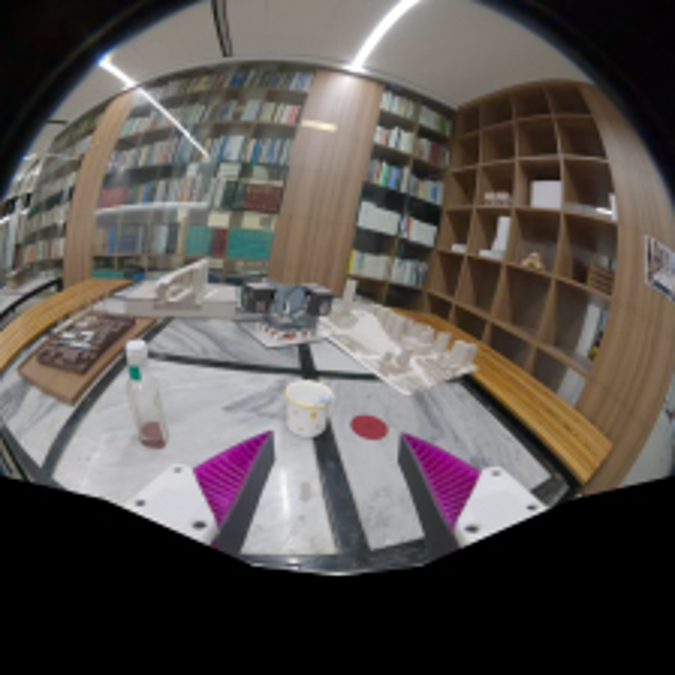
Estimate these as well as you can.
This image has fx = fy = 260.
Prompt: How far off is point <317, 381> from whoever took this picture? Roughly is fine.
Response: 76 centimeters

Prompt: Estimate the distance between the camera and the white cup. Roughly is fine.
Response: 49 centimeters

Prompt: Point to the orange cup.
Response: I can't spot any orange cup.

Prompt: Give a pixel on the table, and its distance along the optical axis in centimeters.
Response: <453, 408>, 74 centimeters

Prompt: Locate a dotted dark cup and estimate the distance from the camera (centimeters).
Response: The camera can't see the dotted dark cup from here.

